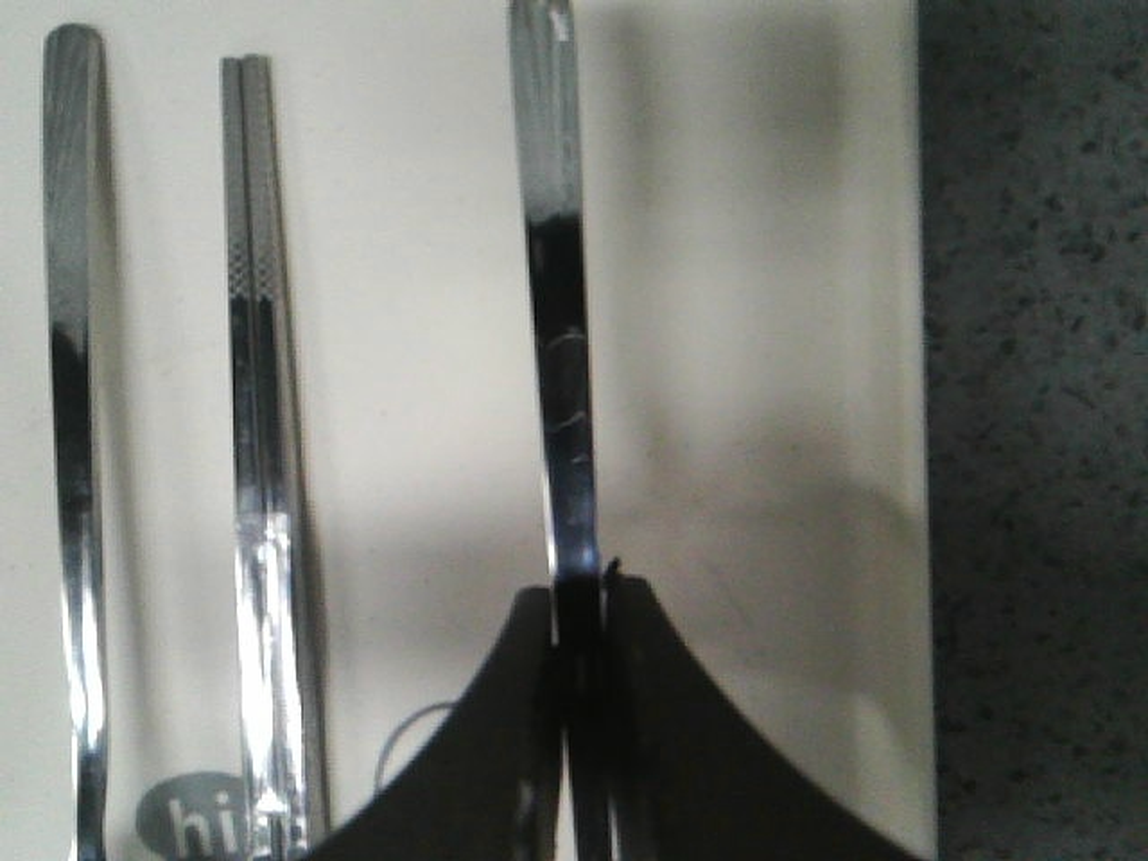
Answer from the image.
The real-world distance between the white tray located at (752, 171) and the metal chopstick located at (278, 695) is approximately 11.7 centimeters.
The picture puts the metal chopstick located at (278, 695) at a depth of 15.1 centimeters.
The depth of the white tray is 14.2 centimeters.
